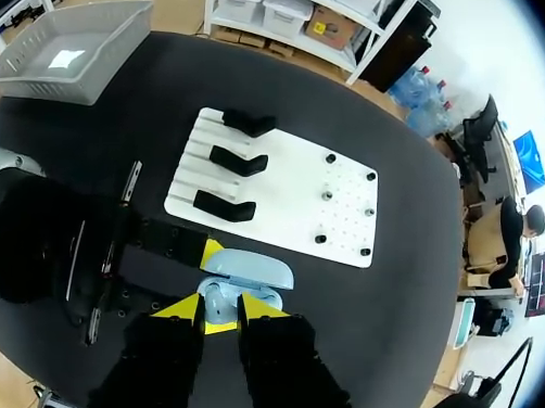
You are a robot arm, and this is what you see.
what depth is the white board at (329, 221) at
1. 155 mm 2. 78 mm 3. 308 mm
3

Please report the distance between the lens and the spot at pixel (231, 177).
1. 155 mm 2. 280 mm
2

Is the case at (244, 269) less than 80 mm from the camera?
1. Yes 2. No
2

